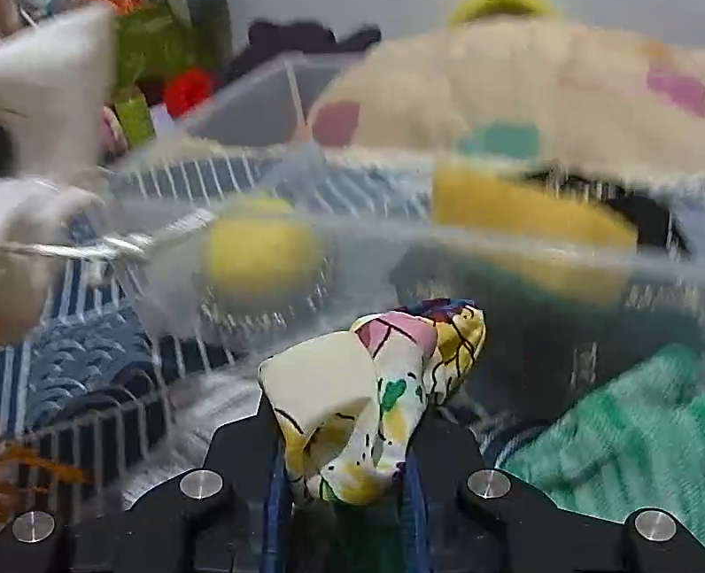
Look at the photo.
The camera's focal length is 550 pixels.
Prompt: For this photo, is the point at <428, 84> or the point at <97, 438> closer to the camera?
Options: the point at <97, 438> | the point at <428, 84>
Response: the point at <97, 438>

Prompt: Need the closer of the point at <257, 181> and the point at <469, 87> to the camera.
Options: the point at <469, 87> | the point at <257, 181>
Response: the point at <257, 181>

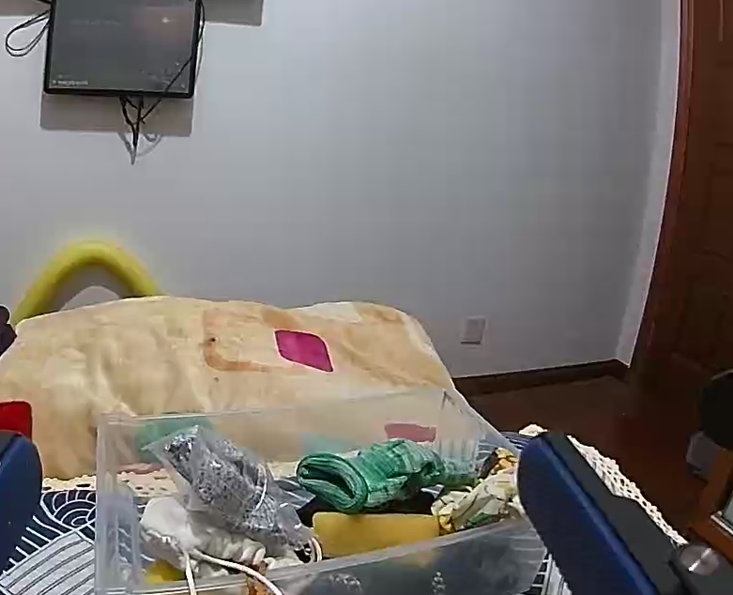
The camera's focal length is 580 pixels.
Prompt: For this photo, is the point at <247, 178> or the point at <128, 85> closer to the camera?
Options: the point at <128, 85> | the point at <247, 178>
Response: the point at <128, 85>

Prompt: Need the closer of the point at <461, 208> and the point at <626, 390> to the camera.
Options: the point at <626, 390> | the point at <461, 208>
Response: the point at <461, 208>

